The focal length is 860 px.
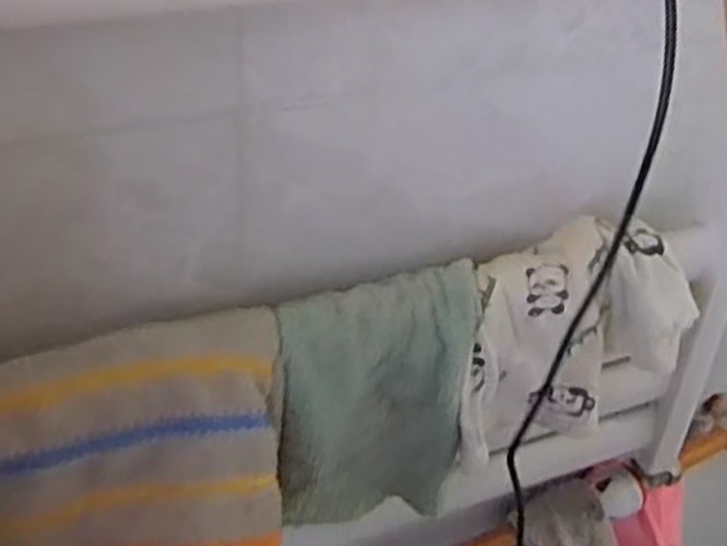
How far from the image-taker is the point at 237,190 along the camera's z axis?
522 millimetres

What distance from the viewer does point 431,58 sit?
0.508 metres

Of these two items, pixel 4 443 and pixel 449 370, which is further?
pixel 449 370

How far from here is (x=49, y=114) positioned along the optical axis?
0.454 metres

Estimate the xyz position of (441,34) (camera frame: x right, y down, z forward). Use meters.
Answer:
(0.047, -0.141, 0.497)

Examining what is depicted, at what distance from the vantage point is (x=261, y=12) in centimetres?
44.5

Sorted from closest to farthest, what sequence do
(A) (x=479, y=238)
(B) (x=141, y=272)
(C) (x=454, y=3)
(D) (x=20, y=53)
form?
(D) (x=20, y=53), (C) (x=454, y=3), (B) (x=141, y=272), (A) (x=479, y=238)

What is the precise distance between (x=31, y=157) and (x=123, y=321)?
12.8cm

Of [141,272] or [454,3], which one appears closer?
[454,3]

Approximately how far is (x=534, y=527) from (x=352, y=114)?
0.466 meters

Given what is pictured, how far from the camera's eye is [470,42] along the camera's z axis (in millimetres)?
508

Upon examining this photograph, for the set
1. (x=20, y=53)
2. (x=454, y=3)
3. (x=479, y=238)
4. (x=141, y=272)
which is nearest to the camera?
(x=20, y=53)

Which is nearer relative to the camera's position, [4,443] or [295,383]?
[4,443]

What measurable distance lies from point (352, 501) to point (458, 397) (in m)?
0.103

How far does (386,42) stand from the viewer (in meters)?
0.489

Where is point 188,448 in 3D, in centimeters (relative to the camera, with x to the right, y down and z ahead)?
(-9.4, 9.3, 49.3)

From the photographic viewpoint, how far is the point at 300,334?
52.2cm

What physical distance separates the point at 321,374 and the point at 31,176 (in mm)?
199

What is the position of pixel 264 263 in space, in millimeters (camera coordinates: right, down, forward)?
(-63, -8, 563)

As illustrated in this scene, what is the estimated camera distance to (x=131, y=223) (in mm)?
510

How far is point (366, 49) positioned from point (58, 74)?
0.552 ft

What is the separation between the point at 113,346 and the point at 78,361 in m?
0.020

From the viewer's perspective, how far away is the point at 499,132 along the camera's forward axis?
0.562 metres
